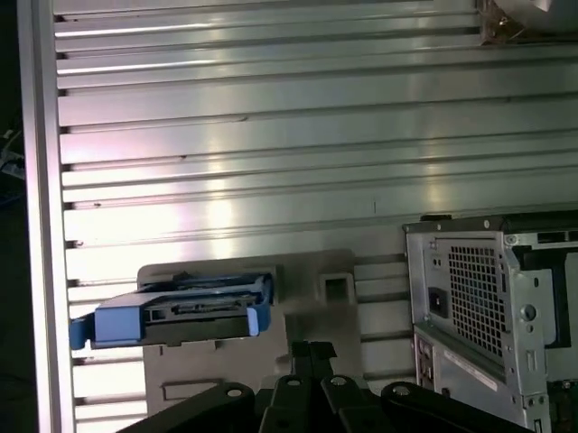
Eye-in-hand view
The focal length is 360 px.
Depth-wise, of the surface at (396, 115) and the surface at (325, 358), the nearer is the surface at (325, 358).
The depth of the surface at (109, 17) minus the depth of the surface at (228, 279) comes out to 5cm.
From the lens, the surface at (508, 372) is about 21cm away.
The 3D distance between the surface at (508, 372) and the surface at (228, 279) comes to 22cm.
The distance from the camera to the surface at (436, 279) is 33cm.
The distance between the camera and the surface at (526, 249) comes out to 20cm.
